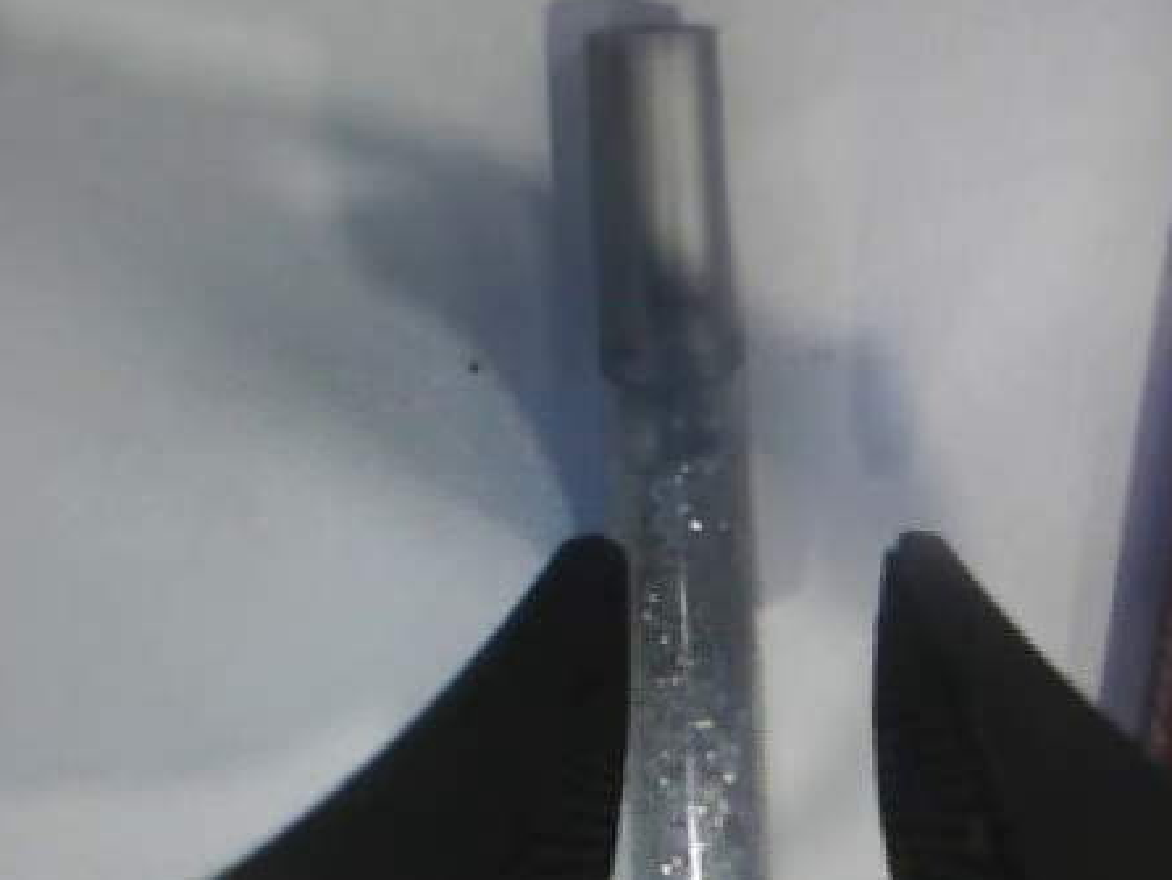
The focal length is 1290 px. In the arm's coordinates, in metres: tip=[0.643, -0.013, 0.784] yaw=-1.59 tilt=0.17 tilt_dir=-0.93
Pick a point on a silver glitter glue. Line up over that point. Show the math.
Silver glitter glue: at (681, 489)
Where the gripper would land: (742, 582)
Offset right in the picture ≈ -0.005 m
Offset up in the picture ≈ 0.010 m
Picture right, in the arm's axes = (cos(yaw), sin(yaw)) = (cos(-1.59), sin(-1.59)) = (-0.019, -1.000)
Picture up, in the arm's axes = (-sin(yaw), cos(yaw)) = (1.000, -0.019)
Move = offset right * picture right + offset up * picture up = -0.005 * (-0.019, -1.000) + 0.010 * (1.000, -0.019) = (0.010, 0.005) m
Target = tip + move = (0.643, -0.013) + (0.010, 0.005) = (0.653, -0.008) m
Length of the move = sqrt(0.010^2 + 0.005^2) = 0.011 m
Lined up to begin with (within 0.02 m)? 0.011 < 0.02, so yes
